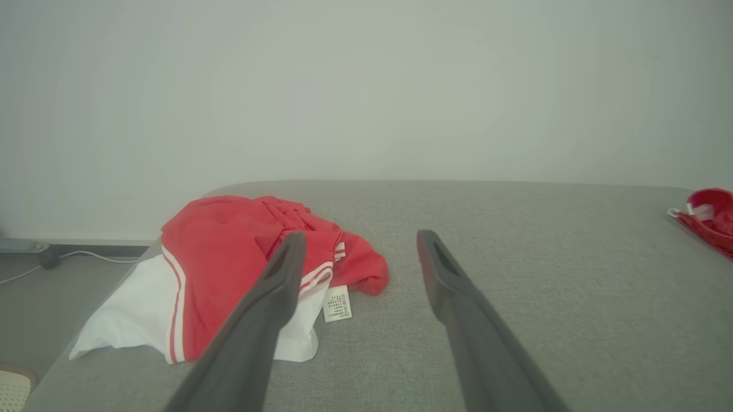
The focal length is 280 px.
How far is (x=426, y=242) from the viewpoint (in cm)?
9.5

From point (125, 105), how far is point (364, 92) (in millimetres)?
549

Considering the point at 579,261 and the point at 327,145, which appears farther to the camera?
the point at 327,145

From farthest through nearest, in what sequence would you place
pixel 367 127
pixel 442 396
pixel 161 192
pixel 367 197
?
pixel 161 192, pixel 367 127, pixel 367 197, pixel 442 396

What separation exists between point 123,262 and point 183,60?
27.90 inches

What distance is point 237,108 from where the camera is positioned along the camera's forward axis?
634 millimetres

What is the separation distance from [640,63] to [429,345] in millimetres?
795

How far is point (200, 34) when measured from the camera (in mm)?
549

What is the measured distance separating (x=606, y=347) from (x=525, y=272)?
9.7 centimetres

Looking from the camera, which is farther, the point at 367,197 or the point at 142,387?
the point at 367,197

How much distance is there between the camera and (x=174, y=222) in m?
0.329

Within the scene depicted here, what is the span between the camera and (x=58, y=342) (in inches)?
25.83

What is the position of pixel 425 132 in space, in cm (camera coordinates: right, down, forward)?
(14.2, -20.9, 67.1)

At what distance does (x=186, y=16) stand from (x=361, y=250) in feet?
1.976

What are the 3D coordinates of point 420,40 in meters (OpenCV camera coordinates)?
(0.110, -0.369, 0.568)

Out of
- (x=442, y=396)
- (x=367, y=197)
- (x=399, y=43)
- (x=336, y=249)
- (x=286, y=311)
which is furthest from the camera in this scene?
(x=399, y=43)

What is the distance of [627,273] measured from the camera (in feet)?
1.042

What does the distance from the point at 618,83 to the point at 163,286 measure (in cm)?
93.2

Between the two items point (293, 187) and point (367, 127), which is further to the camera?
point (367, 127)

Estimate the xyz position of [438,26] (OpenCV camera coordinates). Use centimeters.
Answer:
(14.5, -39.1, 55.4)

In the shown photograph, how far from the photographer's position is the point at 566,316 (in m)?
0.270

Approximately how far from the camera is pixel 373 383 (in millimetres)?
222

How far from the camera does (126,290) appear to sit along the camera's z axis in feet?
0.986
